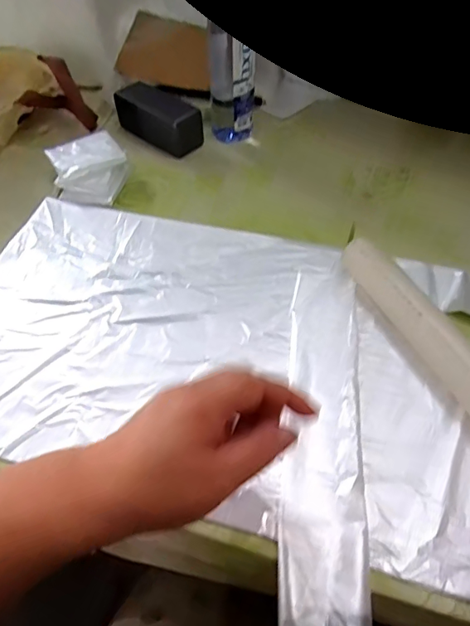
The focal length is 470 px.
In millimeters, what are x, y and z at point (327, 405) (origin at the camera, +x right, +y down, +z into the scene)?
(76, 76, 392)

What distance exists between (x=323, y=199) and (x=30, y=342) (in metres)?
0.373

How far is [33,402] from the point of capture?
1.400ft

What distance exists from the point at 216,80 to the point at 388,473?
492 millimetres

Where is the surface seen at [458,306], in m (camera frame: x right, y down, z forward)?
(0.217, -0.006, 0.459)

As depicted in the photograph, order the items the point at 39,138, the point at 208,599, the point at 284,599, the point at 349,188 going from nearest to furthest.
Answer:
the point at 284,599 < the point at 208,599 < the point at 349,188 < the point at 39,138

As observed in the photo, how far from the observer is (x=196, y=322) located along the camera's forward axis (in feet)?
1.543

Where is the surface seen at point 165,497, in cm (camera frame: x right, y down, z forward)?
(-3.7, 9.8, 25.0)

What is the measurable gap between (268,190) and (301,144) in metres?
0.110

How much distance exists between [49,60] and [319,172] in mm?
398

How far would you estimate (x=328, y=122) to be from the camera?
684mm

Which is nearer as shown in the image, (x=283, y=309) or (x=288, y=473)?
(x=288, y=473)

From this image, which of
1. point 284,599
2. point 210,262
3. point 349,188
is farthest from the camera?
point 349,188

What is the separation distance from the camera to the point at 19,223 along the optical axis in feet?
1.880

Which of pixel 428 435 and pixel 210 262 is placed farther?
pixel 210 262

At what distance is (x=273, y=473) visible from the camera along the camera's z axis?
0.367m

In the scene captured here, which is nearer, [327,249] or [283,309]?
[283,309]

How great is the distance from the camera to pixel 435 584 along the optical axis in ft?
1.038

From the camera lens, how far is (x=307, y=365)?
0.419m

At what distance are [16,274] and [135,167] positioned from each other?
21.8cm

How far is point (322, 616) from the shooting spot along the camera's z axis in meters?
0.297

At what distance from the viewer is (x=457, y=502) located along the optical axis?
34.9 cm

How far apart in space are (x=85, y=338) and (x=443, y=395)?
33.4cm
